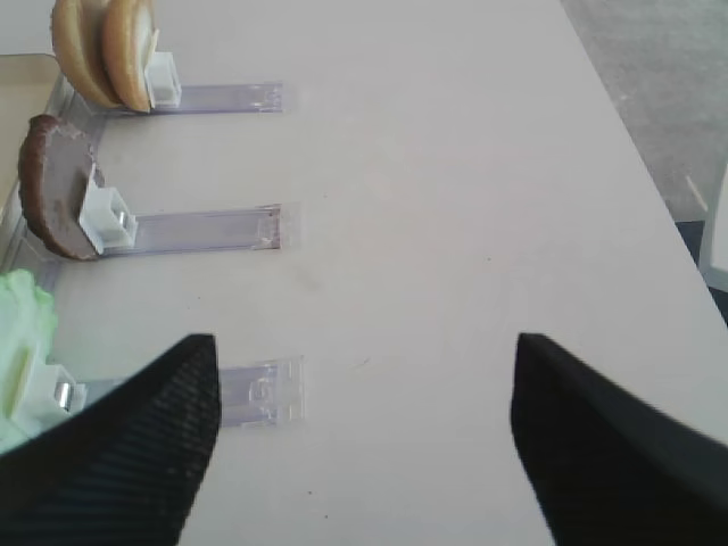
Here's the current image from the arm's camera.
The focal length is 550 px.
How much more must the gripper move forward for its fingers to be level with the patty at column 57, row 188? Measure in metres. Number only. 0.182
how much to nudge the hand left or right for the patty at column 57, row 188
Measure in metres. 0.161 left
